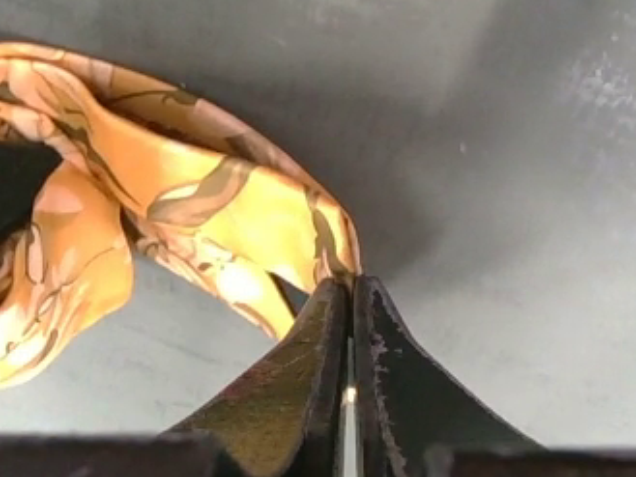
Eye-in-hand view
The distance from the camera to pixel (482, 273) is 0.188 metres.
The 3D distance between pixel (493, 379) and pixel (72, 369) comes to 0.164 metres.
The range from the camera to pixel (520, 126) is 0.153 metres.
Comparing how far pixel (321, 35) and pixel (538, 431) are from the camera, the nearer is pixel (321, 35).
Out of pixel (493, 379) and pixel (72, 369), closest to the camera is pixel (493, 379).
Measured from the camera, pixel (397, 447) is 0.072 metres away.
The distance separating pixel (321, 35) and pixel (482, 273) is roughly 0.074 metres.
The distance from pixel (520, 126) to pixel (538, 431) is 0.117 metres.
